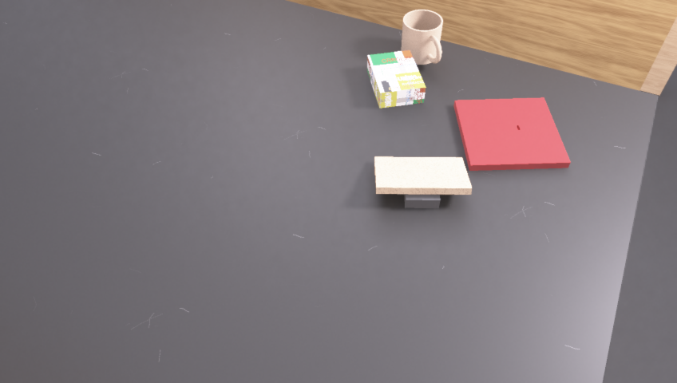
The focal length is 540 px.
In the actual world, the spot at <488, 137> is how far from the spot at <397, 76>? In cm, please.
20
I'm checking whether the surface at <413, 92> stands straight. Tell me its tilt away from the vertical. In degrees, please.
1
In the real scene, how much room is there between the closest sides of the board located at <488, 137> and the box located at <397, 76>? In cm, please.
5
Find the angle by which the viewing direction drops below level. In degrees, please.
49
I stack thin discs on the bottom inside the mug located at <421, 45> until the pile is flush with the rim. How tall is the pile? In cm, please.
7
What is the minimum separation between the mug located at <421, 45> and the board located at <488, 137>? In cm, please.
10
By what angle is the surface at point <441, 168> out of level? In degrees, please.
17
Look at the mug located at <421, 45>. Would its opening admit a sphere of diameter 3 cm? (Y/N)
Y.
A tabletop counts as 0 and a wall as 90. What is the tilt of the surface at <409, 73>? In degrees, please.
0
